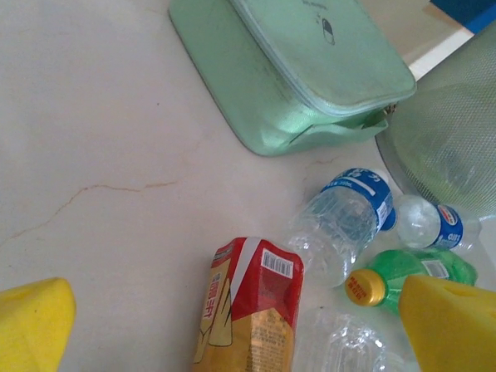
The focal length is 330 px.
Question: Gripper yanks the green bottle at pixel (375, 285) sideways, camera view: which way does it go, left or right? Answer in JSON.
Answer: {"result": "left"}

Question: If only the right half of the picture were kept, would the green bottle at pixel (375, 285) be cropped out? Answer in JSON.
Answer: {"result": "no"}

